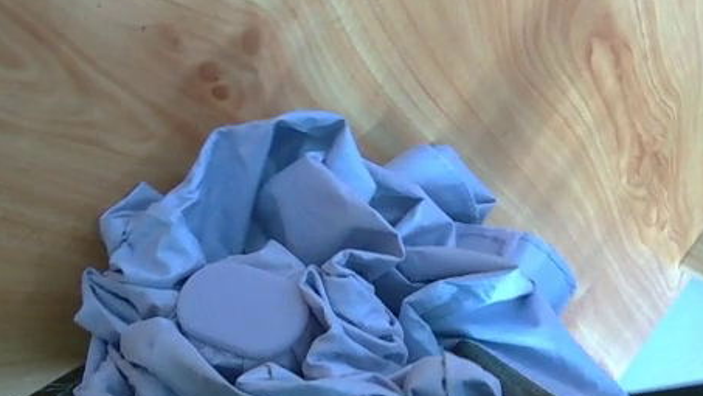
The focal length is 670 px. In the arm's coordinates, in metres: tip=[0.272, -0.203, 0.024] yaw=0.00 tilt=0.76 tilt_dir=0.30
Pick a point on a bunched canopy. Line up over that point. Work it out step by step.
Bunched canopy: pixel (308, 362)
Where the gripper would land: (221, 298)
Offset right in the picture ≈ -0.018 m, ignoring height (the point only appears right of the landing spot because of the viewpoint)
Offset up in the picture ≈ 0.028 m, ignoring height (the point only appears below the landing spot because of the viewpoint)
Picture right, in the arm's axes = (cos(yaw), sin(yaw)) = (cos(0.00), sin(0.00)) = (1.000, 0.000)
Picture up, in the arm's axes = (-sin(yaw), cos(yaw)) = (0.000, 1.000)
Move = offset right × picture right + offset up × picture up = -0.018 × (1.000, 0.000) + 0.028 × (0.000, 1.000) = (-0.018, 0.028) m
Target = tip + move = (0.272, -0.203) + (-0.018, 0.028) = (0.254, -0.175) m
Length of the move = √((-0.018)² + 0.028²) = 0.033 m
Lined up before the move (within 0.02 m)? 0.033 ≥ 0.02, so no
